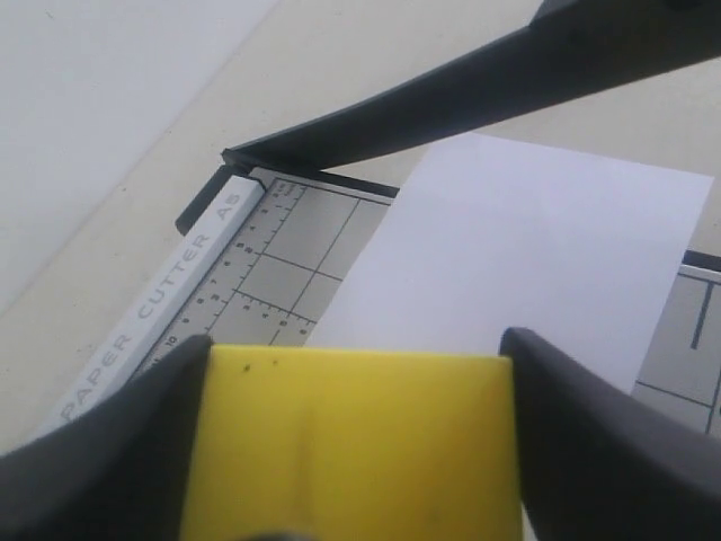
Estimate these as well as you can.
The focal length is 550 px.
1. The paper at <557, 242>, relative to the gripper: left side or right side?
Right.
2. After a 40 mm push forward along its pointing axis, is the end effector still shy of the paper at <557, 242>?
Yes.
